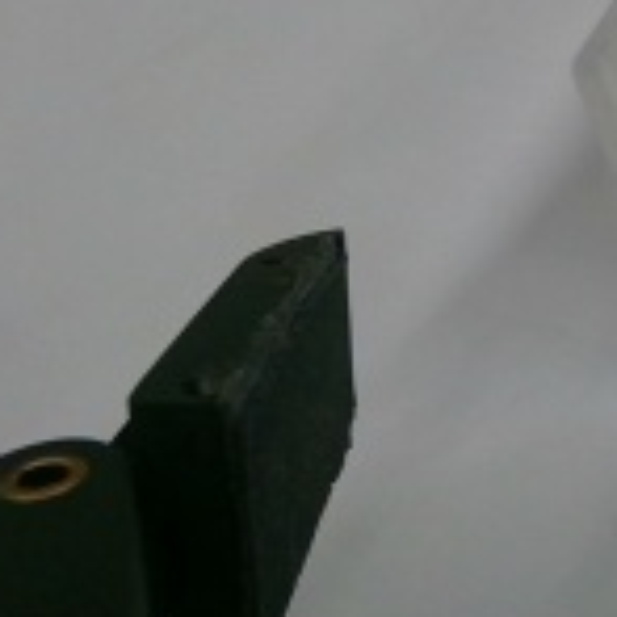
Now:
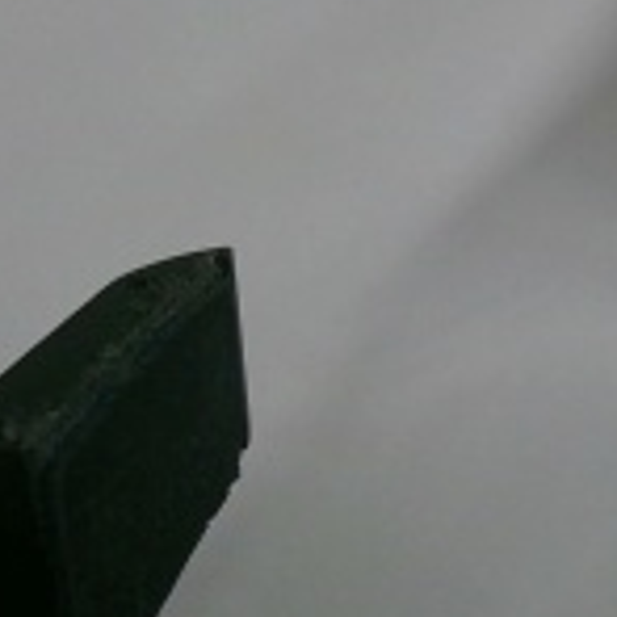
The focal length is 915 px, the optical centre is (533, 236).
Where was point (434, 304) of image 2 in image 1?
[430, 394]
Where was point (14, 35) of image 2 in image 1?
[36, 164]
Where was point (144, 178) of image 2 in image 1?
[160, 292]
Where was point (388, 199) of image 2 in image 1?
[384, 295]
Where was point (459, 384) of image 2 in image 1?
[456, 469]
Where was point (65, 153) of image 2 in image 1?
[87, 273]
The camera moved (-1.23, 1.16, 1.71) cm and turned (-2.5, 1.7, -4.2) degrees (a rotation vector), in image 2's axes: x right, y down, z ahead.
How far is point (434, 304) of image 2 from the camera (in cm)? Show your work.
Match in image 1: (430, 394)
Lens distortion: small
Corrected for the turn = (430, 394) rotated by (2.5, -1.7, 4.2) degrees = (393, 345)
Disparity in x = 393 - 434 = -41 px
Pixels from centre = 393 - 533 = -140 px
Depth = (focal length × move right - pixels from centre × move ahead) / disparity = (915 × (-1.23) - (-140) × 1.71) / (-41) = (-1125.45 - (-239.4)) / (-41) = -886.05 / (-41) = 21.6 cm
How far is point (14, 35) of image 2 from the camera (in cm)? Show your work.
Match in image 1: (36, 164)
Lens distortion: small
Corrected for the turn = (36, 164) rotated by (2.5, -1.7, 4.2) degrees = (6, 84)
Disparity in y = 84 - 35 = 49 px
Pixels from centre = 84 - 236 = -152 px
Depth = (focal length × move down - pixels from centre × move ahead) / disparity = (915 × 1.16 - (-152) × 1.71) / 49 = (1061.4 - (-259.92)) / 49 = 1321.32 / 49 = 27.0 cm
